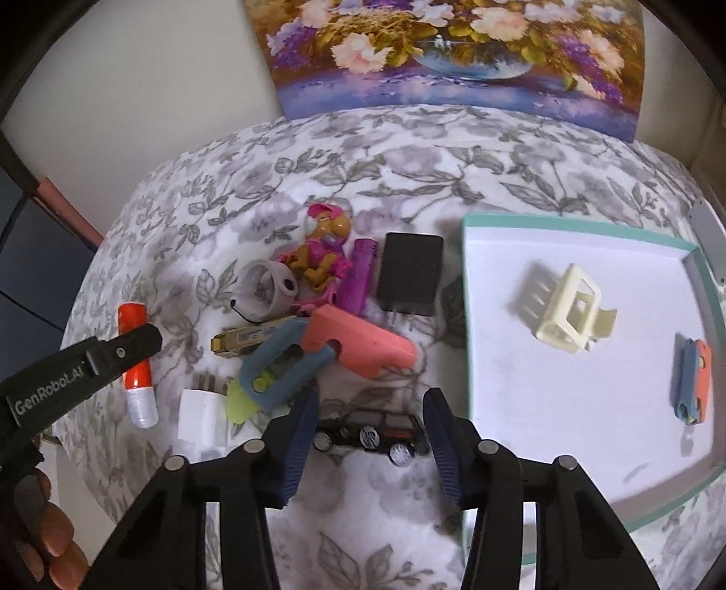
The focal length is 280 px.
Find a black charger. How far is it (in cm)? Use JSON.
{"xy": [411, 272], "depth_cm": 18.0}
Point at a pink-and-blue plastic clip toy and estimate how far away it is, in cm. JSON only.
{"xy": [318, 353], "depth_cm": 17.2}
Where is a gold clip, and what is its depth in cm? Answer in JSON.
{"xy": [240, 338], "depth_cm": 19.8}
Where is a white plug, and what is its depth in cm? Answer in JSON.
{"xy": [201, 417], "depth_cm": 17.3}
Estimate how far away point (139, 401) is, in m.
0.114
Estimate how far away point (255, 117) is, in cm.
41.7
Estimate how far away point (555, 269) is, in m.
0.182
